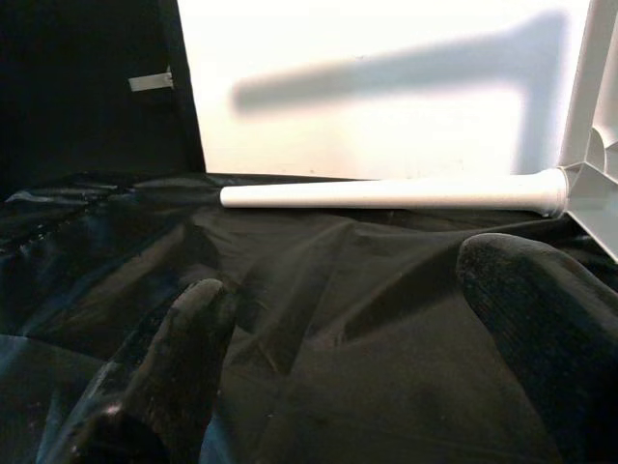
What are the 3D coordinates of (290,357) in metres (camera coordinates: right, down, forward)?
(-0.012, 0.092, 0.275)

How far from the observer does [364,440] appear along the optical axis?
0.706 ft

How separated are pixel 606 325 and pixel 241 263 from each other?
34.9 centimetres

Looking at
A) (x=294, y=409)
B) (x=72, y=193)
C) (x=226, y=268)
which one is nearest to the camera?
(x=294, y=409)

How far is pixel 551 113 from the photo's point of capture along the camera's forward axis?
19.16 inches

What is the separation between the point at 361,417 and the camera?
0.23 m

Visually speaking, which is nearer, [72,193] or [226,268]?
[226,268]

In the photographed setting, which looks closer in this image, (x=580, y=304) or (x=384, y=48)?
(x=580, y=304)

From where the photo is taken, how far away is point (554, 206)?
384mm

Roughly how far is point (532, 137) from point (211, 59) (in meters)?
0.46

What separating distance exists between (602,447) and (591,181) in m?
0.35

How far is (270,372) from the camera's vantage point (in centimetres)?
26.2

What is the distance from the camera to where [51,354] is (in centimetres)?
27.3

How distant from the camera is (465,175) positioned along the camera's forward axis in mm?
534

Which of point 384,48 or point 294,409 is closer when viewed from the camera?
point 294,409

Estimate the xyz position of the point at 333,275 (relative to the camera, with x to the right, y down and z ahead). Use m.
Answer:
(0.023, 0.043, 0.343)

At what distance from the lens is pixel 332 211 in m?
0.48

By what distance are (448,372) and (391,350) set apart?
0.04 metres

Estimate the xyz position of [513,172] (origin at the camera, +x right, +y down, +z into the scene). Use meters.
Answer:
(0.276, -0.072, 0.519)

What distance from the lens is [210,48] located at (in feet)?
1.90

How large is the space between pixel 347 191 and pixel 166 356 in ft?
1.32

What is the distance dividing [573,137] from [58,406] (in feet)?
1.50

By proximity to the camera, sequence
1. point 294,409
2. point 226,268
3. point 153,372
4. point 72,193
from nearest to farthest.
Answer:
1. point 153,372
2. point 294,409
3. point 226,268
4. point 72,193
